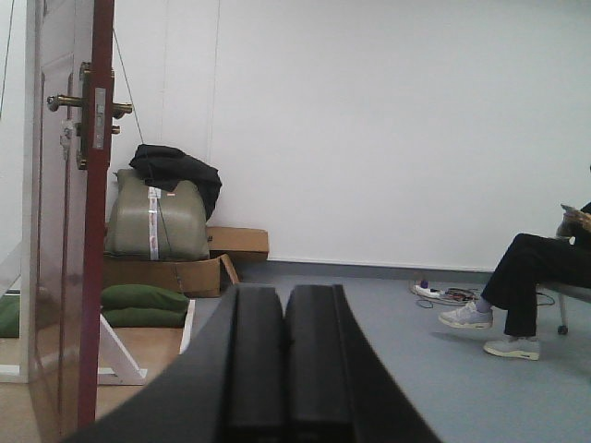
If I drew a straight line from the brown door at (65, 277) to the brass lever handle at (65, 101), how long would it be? 0.45 metres
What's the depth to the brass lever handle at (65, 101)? 0.94 metres
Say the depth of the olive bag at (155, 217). 2.78 metres
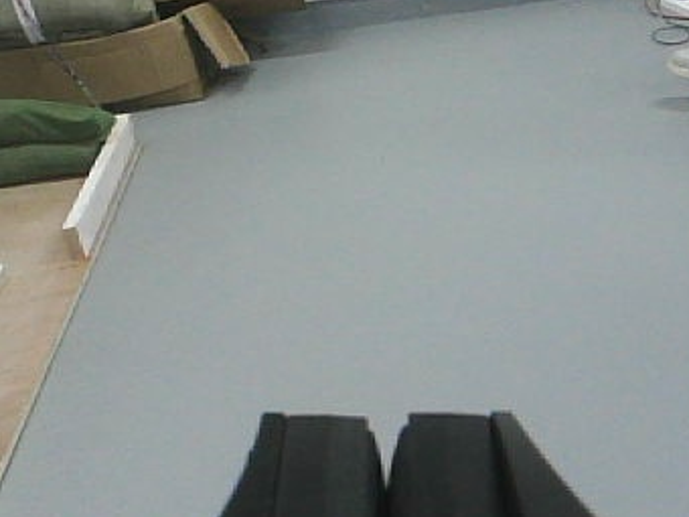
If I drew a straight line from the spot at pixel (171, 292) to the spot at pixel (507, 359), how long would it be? 0.70 metres
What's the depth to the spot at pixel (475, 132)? 2.48 metres
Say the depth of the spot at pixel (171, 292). 1.99 metres
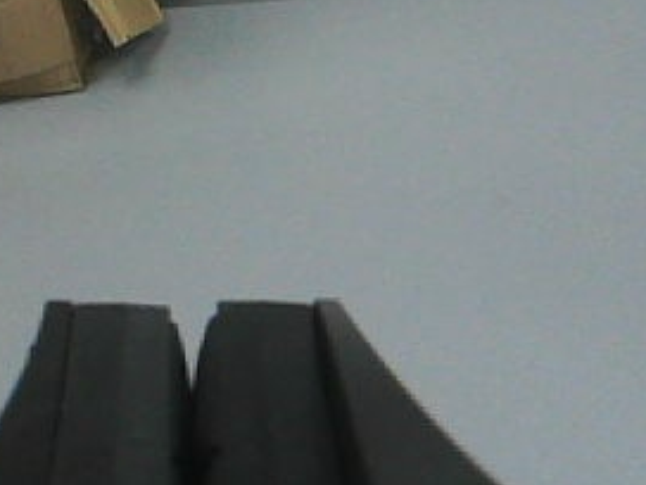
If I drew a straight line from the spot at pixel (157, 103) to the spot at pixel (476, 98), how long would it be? 0.53 metres
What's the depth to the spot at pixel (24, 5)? 1.89 metres
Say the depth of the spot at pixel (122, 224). 1.71 metres
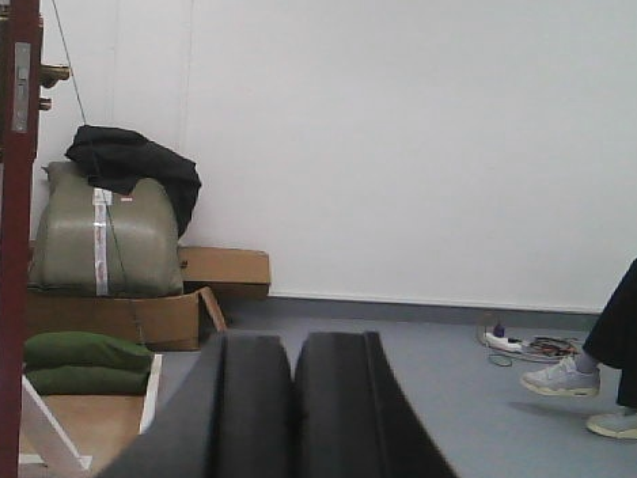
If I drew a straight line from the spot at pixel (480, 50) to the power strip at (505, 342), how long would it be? 1.47 metres
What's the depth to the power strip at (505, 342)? 3.39 metres
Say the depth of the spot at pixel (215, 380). 0.10 metres
